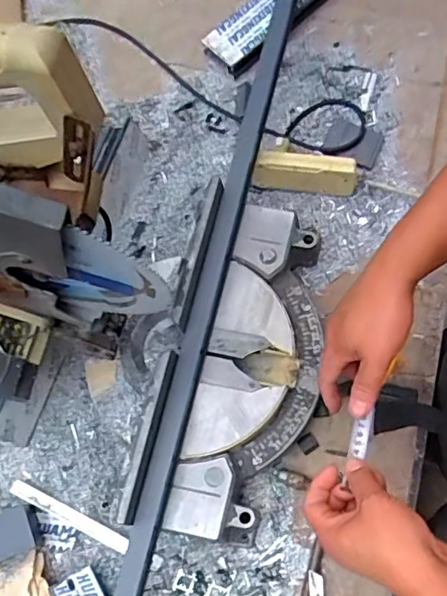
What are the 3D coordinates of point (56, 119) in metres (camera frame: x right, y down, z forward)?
(-0.123, -0.132, 0.468)

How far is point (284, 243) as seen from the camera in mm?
821

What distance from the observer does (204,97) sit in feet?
3.350

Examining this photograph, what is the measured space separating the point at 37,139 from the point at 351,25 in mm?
755

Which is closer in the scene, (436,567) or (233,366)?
(436,567)

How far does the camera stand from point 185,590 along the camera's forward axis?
729 mm

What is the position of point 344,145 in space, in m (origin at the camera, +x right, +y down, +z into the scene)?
(0.205, -0.247, 0.946)

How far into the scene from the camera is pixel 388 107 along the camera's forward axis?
97.3 centimetres

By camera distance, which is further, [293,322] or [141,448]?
[293,322]

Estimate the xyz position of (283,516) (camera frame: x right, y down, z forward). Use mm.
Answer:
(84, 308, 743)

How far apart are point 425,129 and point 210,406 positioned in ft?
1.975

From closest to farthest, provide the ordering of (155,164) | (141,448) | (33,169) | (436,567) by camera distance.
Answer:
1. (436,567)
2. (33,169)
3. (141,448)
4. (155,164)

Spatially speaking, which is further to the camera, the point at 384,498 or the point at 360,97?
the point at 360,97

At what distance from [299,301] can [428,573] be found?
465 mm

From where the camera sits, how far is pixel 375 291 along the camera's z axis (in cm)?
50.4

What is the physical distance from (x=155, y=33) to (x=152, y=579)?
2.979 ft

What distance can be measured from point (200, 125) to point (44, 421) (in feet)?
1.774

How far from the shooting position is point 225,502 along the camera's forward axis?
2.272 feet

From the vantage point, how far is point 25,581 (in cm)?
75.8

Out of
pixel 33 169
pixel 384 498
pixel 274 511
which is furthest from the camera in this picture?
pixel 274 511

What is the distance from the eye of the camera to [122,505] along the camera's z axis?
2.157 feet

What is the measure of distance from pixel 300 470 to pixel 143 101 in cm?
68.2

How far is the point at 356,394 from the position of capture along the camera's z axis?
52.3 centimetres
